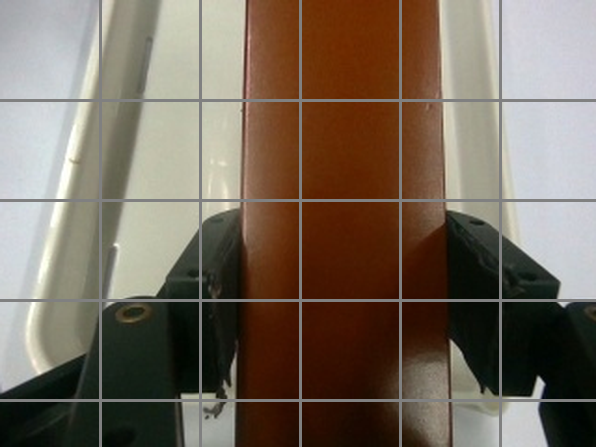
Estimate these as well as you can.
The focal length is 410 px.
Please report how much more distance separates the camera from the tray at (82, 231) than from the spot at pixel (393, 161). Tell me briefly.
8.0 centimetres farther.
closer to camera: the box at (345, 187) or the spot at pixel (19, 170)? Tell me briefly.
Closer: the box at (345, 187)
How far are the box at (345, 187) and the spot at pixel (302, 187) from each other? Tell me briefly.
Roughly 0.9 centimetres.
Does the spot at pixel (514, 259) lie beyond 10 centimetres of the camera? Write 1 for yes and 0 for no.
0
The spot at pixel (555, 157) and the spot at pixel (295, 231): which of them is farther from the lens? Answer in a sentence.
The spot at pixel (555, 157) is more distant.
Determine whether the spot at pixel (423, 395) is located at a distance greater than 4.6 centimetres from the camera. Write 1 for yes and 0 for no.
1
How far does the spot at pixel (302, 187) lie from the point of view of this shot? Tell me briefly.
Approximately 8.4 centimetres.
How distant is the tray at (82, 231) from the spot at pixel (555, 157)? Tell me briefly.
Around 28.6 centimetres, point to point.
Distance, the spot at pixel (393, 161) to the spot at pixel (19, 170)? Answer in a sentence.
That's roughly 17.9 centimetres.
